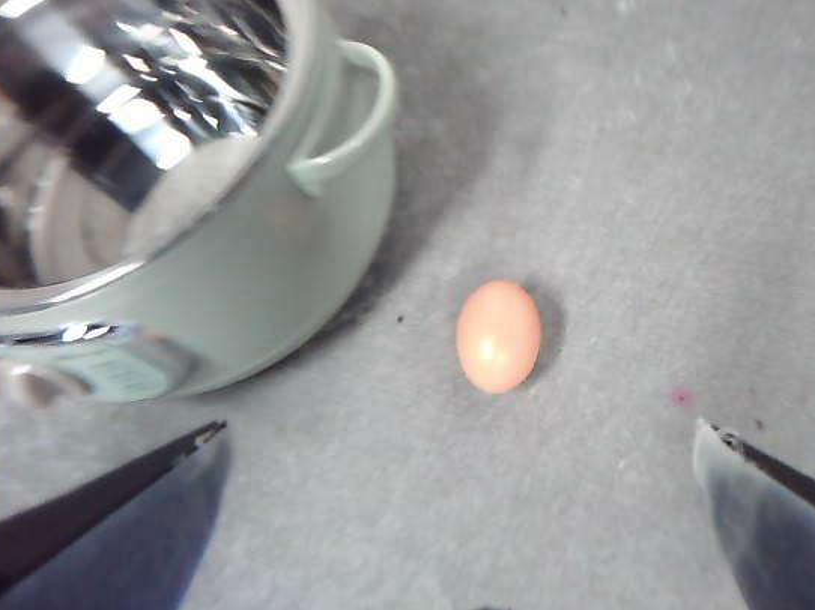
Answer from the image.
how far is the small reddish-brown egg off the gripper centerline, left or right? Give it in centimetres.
1.0 cm right.
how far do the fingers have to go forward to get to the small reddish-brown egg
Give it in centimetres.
Around 18.7 cm.
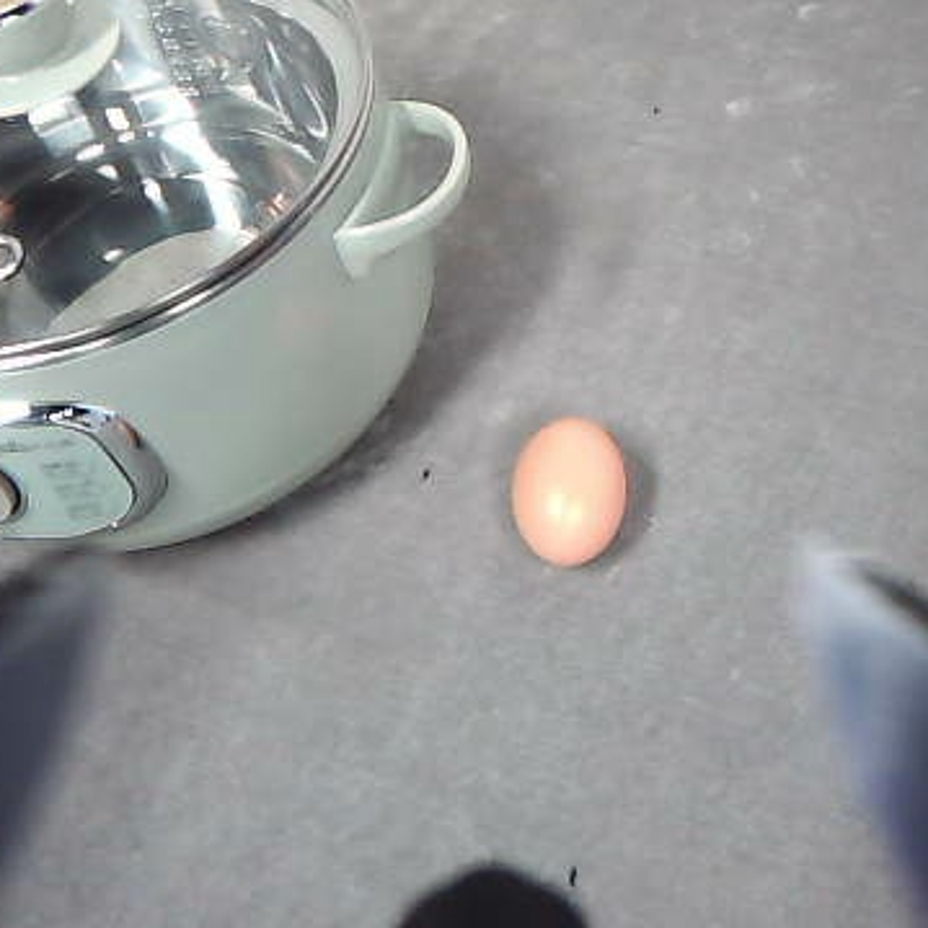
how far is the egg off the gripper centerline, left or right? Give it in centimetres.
3.5 cm right.
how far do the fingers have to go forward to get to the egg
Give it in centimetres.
Around 25.7 cm.
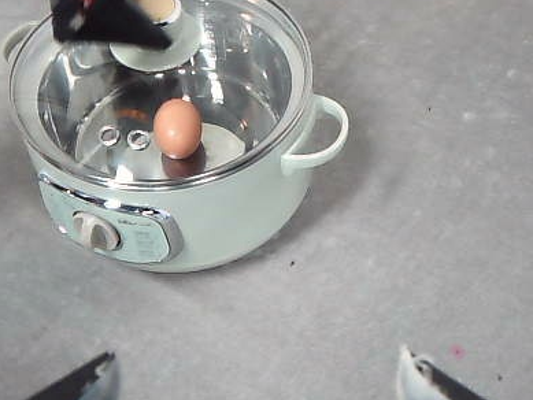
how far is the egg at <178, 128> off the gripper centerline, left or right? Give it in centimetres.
7.5 cm left.
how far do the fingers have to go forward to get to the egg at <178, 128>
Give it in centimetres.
Around 40.4 cm.
